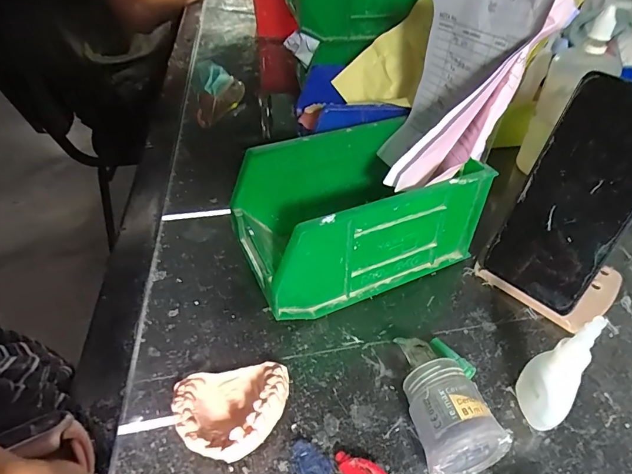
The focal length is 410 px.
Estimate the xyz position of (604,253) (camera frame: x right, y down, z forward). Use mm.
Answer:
(196, 11, 259)

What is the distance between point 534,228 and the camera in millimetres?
286

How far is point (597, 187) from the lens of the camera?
0.26 m

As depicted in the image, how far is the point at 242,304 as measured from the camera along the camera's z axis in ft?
1.02

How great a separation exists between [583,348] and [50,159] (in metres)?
1.98

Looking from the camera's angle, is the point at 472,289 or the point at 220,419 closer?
the point at 220,419

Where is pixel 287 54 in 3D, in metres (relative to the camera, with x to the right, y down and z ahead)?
(-0.049, -0.337, 0.767)

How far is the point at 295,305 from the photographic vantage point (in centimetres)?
28.6

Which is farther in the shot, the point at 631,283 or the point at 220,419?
the point at 631,283

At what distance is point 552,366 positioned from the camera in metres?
0.21

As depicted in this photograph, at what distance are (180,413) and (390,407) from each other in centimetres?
12.0

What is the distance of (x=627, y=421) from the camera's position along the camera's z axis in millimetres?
232

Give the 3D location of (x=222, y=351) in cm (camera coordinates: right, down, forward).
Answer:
(-6.1, 7.7, 28.3)

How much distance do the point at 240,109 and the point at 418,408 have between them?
127.7 centimetres

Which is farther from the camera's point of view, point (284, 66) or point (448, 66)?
point (284, 66)

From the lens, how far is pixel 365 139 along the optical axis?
0.33m

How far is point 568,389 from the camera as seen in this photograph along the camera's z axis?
0.21 m

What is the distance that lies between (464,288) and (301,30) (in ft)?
1.09

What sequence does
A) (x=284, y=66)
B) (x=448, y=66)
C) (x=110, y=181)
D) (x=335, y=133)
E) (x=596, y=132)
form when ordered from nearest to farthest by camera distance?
(x=596, y=132) → (x=448, y=66) → (x=335, y=133) → (x=284, y=66) → (x=110, y=181)

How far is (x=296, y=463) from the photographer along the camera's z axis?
0.23 m

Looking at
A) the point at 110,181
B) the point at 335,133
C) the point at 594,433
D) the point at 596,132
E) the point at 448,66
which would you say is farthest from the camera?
the point at 110,181

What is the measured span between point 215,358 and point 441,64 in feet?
0.85

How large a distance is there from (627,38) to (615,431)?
1.449ft
